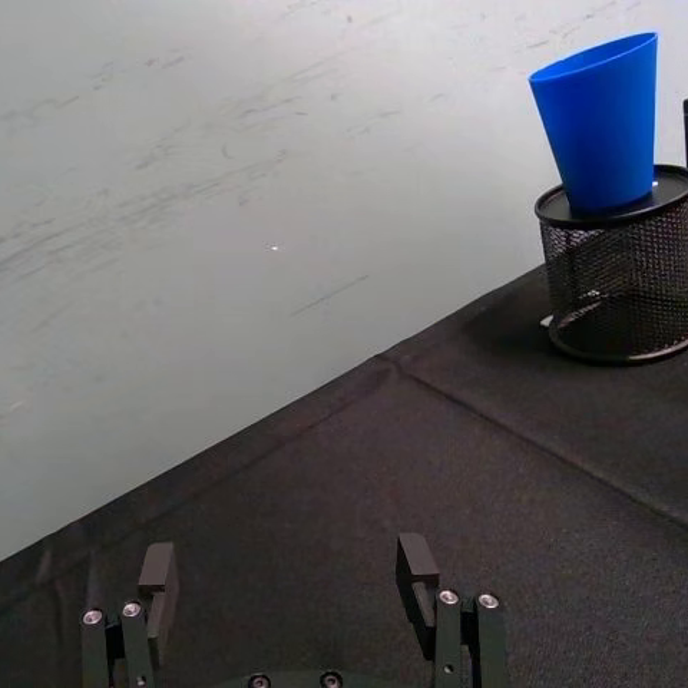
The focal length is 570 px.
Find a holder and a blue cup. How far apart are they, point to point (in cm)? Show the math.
Holder: pixel (621, 271), depth ≈ 32.7 cm
Blue cup: pixel (599, 121), depth ≈ 30.2 cm
Offset across the image ≈ 8.3 cm
Depth offset = 32.7 - 30.2 = 2.5 cm
Distance = √(offset across the image² + depth offset²) = √(8.3² + 2.5²) = 8.7 cm
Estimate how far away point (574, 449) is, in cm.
30.3
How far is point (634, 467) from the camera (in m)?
0.279
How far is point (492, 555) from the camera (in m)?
0.266
